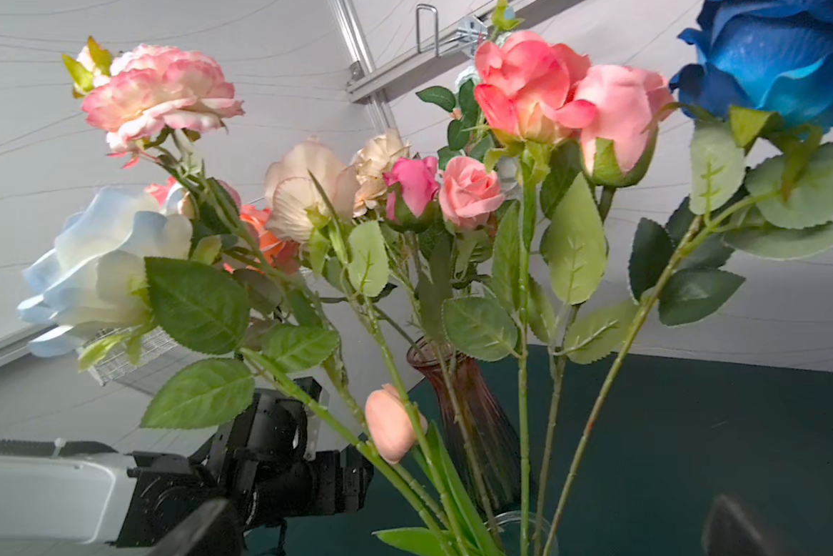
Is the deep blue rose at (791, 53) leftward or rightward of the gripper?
Right, no doubt.

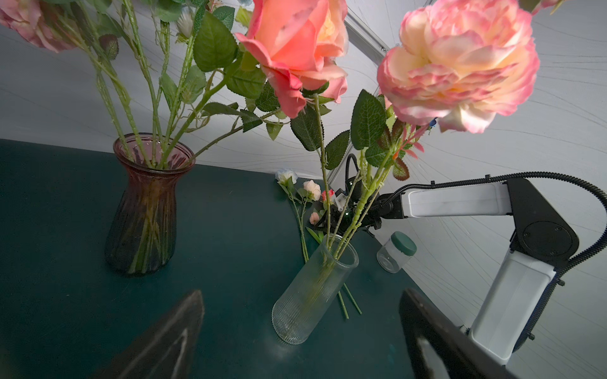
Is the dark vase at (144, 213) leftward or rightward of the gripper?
Left, no doubt.

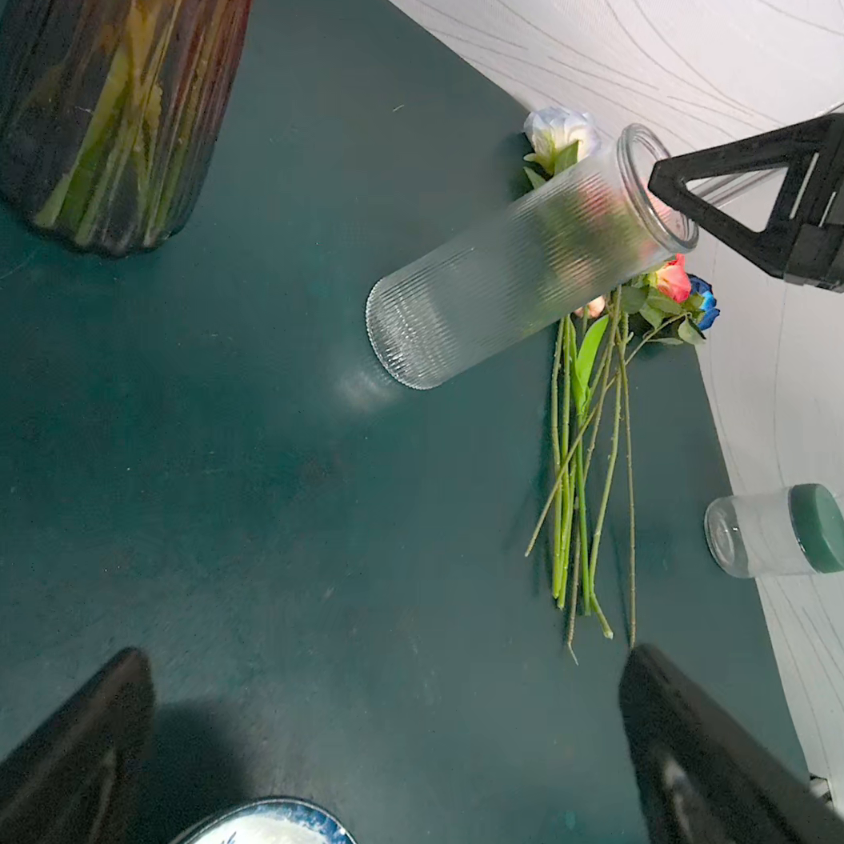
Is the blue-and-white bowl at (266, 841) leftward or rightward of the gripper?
Left, no doubt.

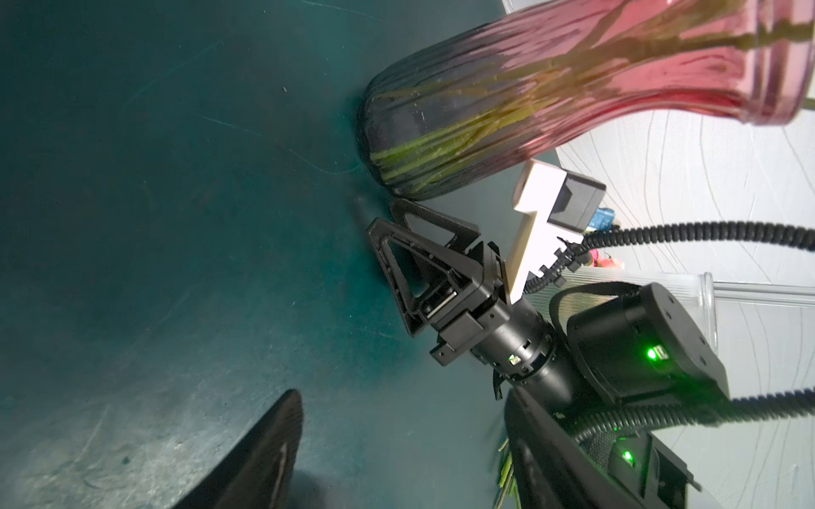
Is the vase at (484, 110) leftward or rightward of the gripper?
Right, no doubt.

